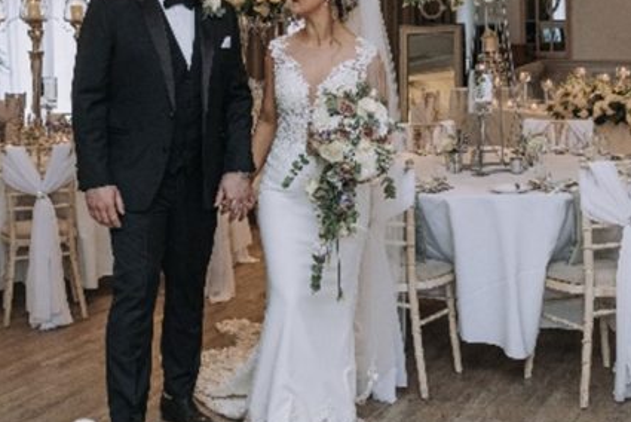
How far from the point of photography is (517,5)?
15.4 meters

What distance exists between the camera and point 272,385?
419 cm

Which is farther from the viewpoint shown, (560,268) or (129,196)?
(560,268)

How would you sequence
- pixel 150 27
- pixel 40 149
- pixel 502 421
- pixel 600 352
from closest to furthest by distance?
pixel 150 27 < pixel 502 421 < pixel 600 352 < pixel 40 149

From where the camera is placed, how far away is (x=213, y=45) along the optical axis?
395cm

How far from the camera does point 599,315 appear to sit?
4.90 m

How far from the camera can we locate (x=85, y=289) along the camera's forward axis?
696 centimetres

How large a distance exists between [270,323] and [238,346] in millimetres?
1504

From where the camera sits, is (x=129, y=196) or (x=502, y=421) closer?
(x=129, y=196)

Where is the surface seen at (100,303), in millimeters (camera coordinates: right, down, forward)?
(-1305, 558, 6718)

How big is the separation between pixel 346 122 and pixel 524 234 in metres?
1.38

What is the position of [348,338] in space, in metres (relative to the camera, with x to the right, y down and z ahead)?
(0.12, 0.48, 4.26)

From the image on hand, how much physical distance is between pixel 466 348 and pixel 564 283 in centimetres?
92

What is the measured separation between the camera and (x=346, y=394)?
4.30 metres

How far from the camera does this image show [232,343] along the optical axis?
226 inches

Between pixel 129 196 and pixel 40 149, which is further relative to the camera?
pixel 40 149

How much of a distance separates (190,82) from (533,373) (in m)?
2.30

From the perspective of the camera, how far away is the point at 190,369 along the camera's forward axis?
4.40m

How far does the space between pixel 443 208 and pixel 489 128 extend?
84 centimetres

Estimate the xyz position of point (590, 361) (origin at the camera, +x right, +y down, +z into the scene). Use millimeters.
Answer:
(1155, 629, 4815)

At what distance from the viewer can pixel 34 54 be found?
7.48 m

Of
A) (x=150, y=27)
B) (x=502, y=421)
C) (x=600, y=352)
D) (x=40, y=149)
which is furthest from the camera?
(x=40, y=149)

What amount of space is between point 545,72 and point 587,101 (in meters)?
6.43
